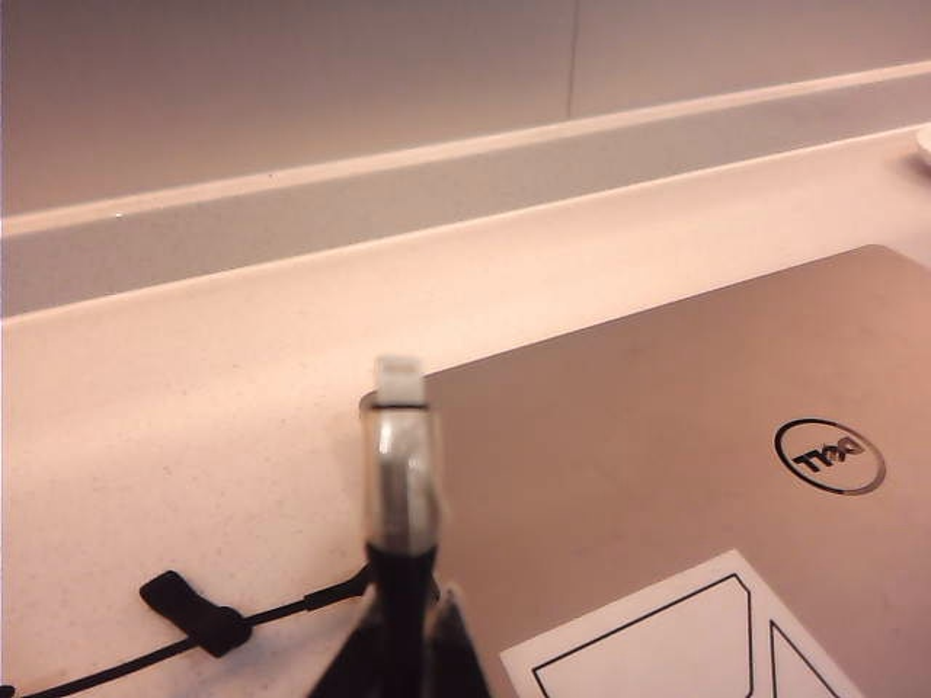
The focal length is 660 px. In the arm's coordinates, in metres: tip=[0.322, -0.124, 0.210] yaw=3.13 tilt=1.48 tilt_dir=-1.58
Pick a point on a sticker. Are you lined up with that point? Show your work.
Sticker: pixel (706, 633)
Spot straight below the gripper: below the image
Error right in the image ≈ 0.075 m
Error up in the image ≈ 0.065 m
Image right, in the arm's axes = (cos(yaw), sin(yaw)) = (cos(3.13), sin(3.13)) = (-1.000, 0.012)
Image up, in the arm's axes = (-sin(yaw), cos(yaw)) = (-0.012, -1.000)
Move = error right × image right + error up × image up = 0.075 × (-1.000, 0.012) + 0.065 × (-0.012, -1.000) = (-0.076, -0.064) m
Goal = tip + move = (0.322, -0.124) + (-0.076, -0.064) = (0.246, -0.188) m
Distance to move = √((-0.076)² + (-0.064)²) = 0.099 m
Lined up (within 0.02 m)? 0.099 ≥ 0.02, so no
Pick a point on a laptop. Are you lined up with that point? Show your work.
Laptop: pixel (745, 422)
Spot straight below the gripper: below the image
Error right in the image ≈ 0.116 m
Error up in the image ≈ 0.156 m
Image right, in the arm's axes = (cos(yaw), sin(yaw)) = (cos(3.13), sin(3.13)) = (-1.000, 0.012)
Image up, in the arm's axes = (-sin(yaw), cos(yaw)) = (-0.012, -1.000)
Move = error right × image right + error up × image up = 0.116 × (-1.000, 0.012) + 0.156 × (-0.012, -1.000) = (-0.118, -0.155) m
Goal = tip + move = (0.322, -0.124) + (-0.118, -0.155) = (0.204, -0.279) m
Distance to move = √((-0.118)² + (-0.155)²) = 0.195 m
Lined up (within 0.02 m)? 0.195 ≥ 0.02, so no
